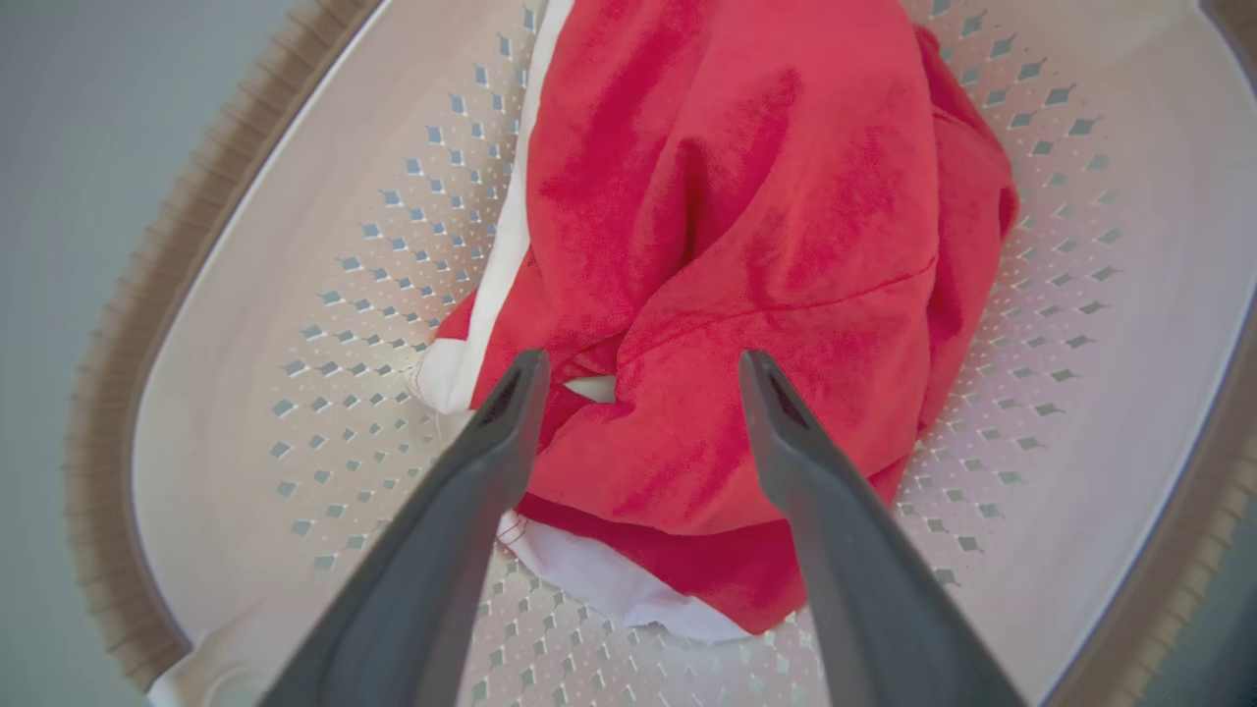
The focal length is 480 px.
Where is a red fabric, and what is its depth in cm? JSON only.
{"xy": [774, 197], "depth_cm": 13.3}
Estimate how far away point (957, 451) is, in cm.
16.3
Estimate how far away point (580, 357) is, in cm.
18.8
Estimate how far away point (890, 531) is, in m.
0.066
